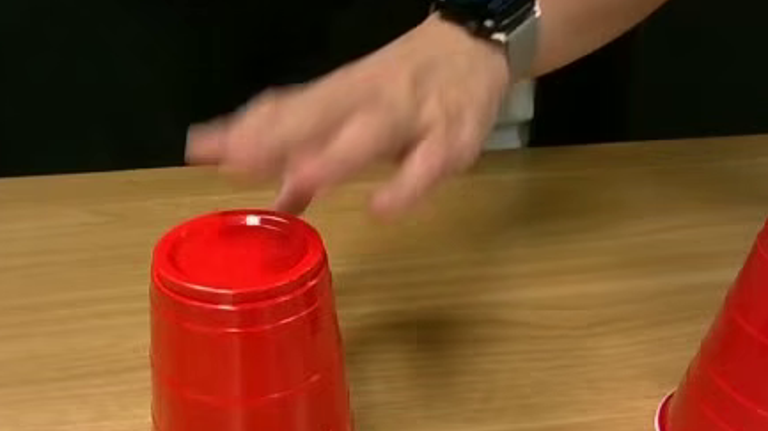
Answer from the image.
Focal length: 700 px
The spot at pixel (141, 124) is 2.7 cm above the table.
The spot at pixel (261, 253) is 10.8 cm above the table.
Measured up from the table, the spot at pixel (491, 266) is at 0.0 cm.
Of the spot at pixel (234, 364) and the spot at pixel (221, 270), the spot at pixel (234, 364) is lower.
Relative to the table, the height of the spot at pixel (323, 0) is 13.0 cm.
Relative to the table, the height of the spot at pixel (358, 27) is 10.8 cm.
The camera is 23.0 cm above the table.
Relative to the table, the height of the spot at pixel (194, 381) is 7.6 cm.
